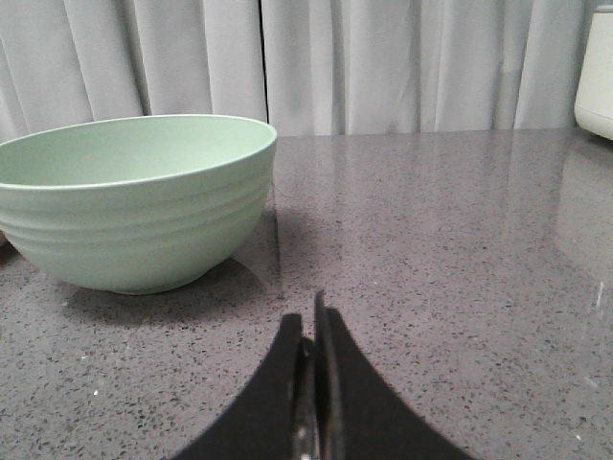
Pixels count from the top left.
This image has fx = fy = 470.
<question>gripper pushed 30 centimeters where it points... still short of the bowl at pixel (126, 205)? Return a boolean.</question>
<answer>false</answer>
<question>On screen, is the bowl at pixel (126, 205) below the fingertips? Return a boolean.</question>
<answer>false</answer>
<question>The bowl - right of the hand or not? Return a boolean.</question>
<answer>false</answer>
